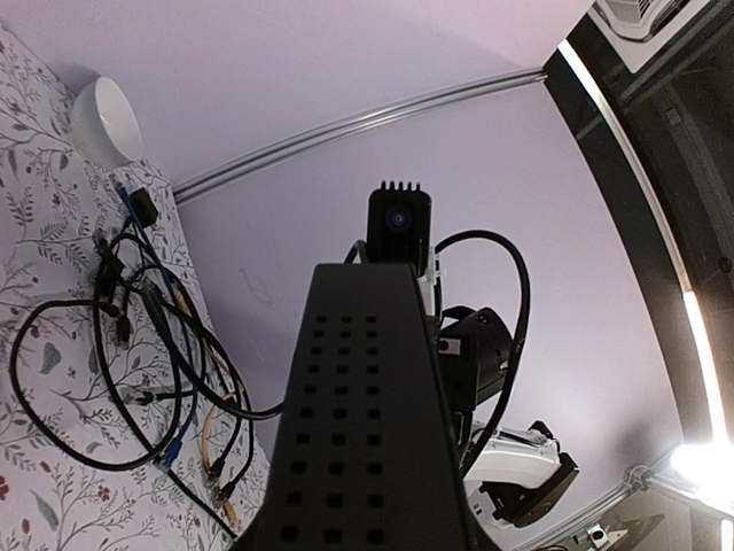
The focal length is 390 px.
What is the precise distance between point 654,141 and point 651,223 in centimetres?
51.6

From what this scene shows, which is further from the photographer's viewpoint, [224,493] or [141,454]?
[224,493]

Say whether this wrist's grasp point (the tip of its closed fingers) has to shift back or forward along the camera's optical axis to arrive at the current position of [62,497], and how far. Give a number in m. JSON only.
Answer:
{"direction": "forward", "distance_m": 0.088}

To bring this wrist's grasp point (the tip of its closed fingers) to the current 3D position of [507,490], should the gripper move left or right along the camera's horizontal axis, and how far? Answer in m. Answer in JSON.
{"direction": "right", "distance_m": 0.187}

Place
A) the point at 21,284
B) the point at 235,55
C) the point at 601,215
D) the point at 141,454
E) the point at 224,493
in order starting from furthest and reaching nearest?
the point at 601,215 → the point at 235,55 → the point at 224,493 → the point at 141,454 → the point at 21,284

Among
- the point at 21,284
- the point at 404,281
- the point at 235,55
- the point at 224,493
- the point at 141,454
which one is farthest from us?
the point at 235,55

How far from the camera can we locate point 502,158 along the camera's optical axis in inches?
32.75

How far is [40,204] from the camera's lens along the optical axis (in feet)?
0.913

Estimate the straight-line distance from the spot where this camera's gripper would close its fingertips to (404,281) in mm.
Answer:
50

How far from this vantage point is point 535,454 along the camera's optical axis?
0.372 meters

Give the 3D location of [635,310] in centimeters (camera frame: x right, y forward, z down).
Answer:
(66.6, 79.4, 9.9)

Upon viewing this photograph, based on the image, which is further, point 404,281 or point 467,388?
point 467,388

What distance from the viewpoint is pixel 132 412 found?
32.2 cm

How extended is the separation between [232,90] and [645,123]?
243.9 centimetres

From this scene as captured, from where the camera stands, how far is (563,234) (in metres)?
0.815

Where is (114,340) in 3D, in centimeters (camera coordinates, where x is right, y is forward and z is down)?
(-25.7, 34.4, 7.2)

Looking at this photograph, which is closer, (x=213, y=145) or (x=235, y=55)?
(x=235, y=55)

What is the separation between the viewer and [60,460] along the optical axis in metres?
0.198

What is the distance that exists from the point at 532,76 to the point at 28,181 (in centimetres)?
102.7

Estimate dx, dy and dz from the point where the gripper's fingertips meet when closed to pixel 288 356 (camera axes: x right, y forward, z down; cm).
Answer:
(-14.7, 65.0, 11.7)

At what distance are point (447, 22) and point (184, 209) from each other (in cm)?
64.4

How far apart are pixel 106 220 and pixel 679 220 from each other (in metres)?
2.742

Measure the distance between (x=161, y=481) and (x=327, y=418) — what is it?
1.205 feet

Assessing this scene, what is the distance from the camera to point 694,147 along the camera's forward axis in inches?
63.51

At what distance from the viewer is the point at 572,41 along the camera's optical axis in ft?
6.011

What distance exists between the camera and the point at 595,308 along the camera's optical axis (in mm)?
791

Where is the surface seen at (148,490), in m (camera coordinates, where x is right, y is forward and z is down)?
(-0.199, 0.285, 0.204)
